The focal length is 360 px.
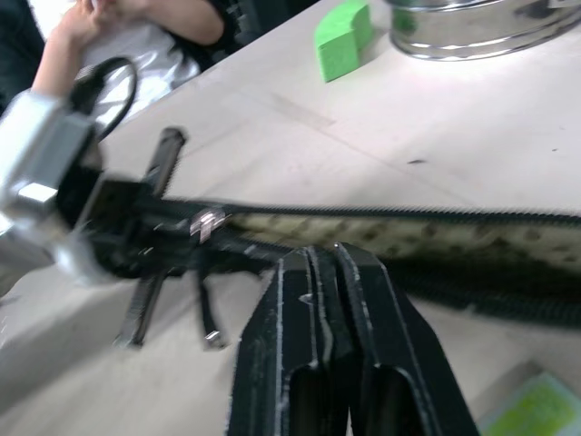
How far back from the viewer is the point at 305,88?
1.432ft

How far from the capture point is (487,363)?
0.172 m

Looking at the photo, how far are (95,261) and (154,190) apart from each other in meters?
0.045

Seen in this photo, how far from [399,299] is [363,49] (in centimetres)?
44.4

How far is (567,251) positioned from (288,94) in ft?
1.289

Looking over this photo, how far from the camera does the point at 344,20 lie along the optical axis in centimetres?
41.1

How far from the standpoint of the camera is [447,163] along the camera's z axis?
0.280 metres

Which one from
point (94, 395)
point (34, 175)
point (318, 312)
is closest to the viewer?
point (318, 312)

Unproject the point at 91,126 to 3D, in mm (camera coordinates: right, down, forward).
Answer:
(-79, -37, 144)

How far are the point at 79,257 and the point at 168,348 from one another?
0.355ft

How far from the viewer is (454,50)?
370 millimetres

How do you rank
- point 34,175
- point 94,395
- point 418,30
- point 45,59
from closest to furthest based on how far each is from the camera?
point 34,175 → point 94,395 → point 418,30 → point 45,59

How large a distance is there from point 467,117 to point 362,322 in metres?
0.302

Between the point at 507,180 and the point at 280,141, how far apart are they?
0.703 ft

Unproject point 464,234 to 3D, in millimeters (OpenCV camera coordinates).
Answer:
(49, 5, 97)

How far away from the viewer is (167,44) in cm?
84.6

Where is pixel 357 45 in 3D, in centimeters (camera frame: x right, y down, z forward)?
(8.6, -20.6, 42.5)

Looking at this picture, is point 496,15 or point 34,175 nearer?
point 34,175

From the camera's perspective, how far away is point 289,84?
45.5 centimetres

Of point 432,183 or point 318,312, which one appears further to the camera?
point 432,183

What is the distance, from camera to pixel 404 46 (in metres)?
0.417

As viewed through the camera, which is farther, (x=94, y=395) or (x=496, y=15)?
(x=496, y=15)

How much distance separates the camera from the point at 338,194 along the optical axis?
0.296 m
